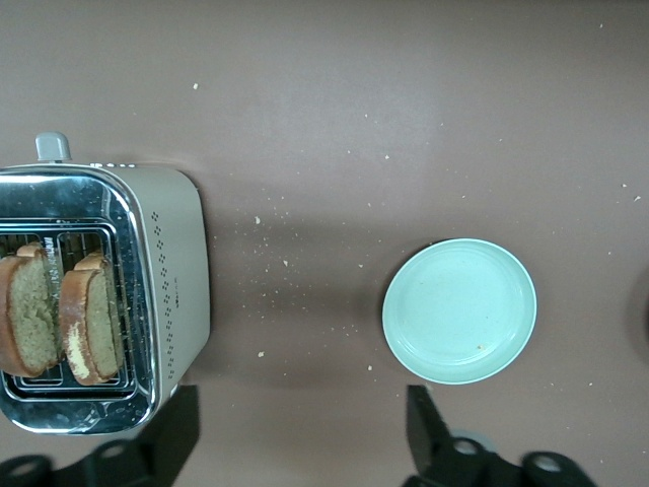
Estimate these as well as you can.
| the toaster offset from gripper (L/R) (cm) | left: 15 |
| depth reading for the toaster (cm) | 33 |
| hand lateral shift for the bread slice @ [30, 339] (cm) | left: 23 |
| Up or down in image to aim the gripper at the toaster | up |
